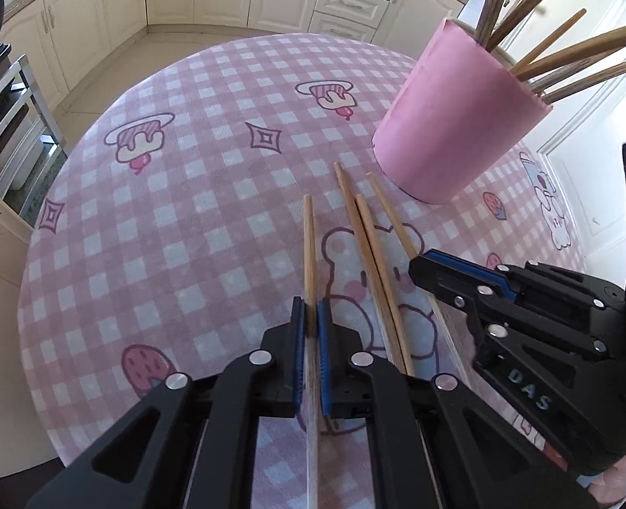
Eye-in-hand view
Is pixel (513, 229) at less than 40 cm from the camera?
Yep.
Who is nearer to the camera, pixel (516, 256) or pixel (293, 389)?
Pixel (293, 389).
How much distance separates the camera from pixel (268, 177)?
15.2 cm.
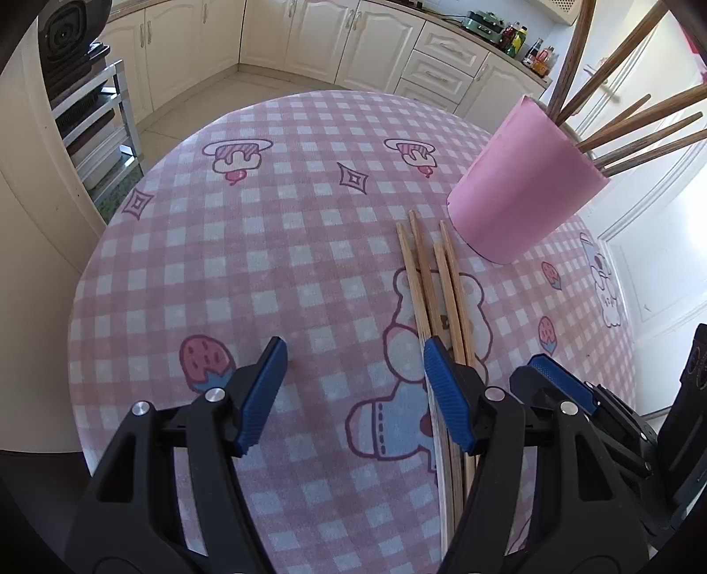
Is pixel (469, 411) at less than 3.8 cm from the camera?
Nope.
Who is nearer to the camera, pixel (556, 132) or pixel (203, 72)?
Pixel (556, 132).
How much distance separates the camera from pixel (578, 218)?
29.2 cm.
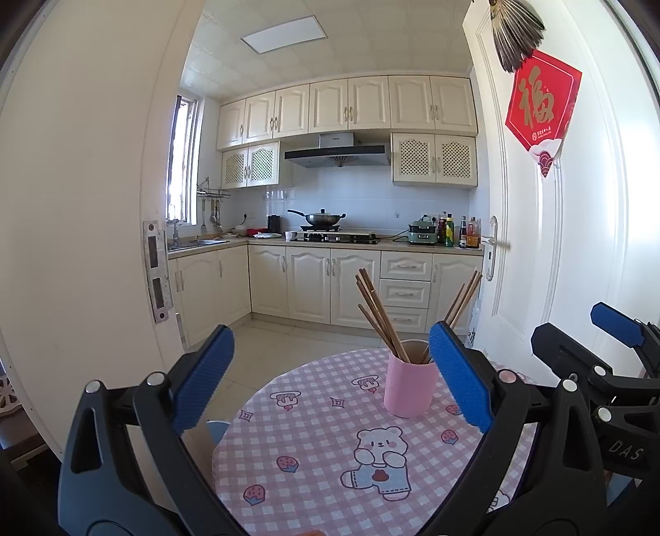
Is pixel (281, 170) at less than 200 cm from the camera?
Nope.
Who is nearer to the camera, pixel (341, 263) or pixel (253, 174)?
Pixel (341, 263).
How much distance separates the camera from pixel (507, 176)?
71.2 cm.
